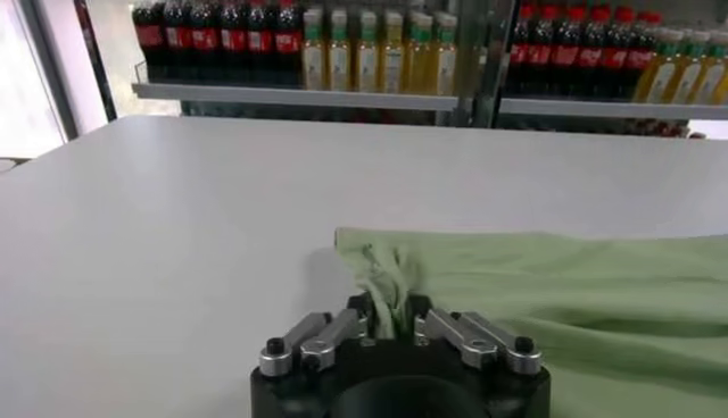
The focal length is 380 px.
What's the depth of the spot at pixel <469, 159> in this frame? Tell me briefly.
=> The range from the camera to the spot at pixel <469, 159> is 0.456 meters.
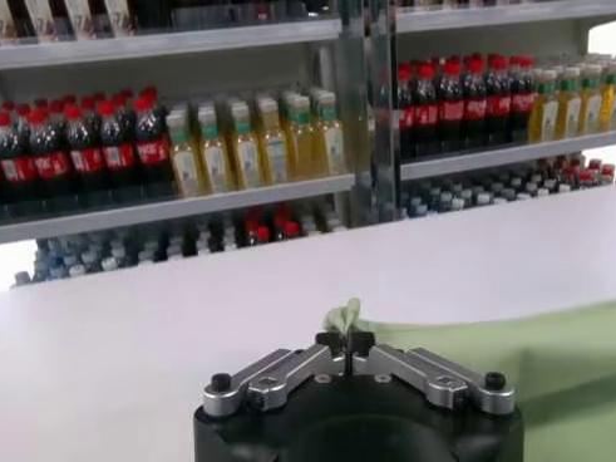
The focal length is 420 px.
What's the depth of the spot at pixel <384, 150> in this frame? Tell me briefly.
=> The range from the camera to the spot at pixel <384, 150> is 0.925 meters.
